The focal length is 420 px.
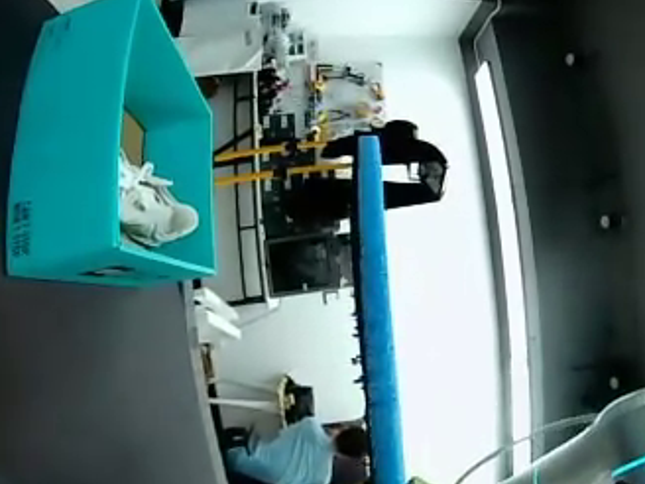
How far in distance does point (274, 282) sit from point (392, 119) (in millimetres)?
1700

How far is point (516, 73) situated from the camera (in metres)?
3.10

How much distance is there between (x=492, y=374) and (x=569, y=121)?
2.30 metres

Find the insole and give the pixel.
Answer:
(374, 331)

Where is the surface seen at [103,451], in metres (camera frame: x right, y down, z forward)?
(-0.294, 0.244, 0.429)

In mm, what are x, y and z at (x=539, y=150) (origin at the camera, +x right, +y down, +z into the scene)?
(1709, -813, 3006)

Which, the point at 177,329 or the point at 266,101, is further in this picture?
the point at 266,101

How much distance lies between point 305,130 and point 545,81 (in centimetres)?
207.6

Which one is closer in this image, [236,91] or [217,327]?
[217,327]

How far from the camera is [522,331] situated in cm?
277.8

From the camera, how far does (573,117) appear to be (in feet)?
9.82

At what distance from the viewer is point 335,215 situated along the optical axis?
247.1 centimetres

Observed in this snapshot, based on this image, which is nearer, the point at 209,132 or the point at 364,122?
the point at 209,132

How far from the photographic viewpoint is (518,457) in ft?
9.22

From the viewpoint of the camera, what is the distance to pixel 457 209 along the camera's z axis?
3.31 m

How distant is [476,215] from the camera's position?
3.32 metres

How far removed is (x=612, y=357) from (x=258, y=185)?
3.05m

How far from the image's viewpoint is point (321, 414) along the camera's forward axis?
3.02 meters
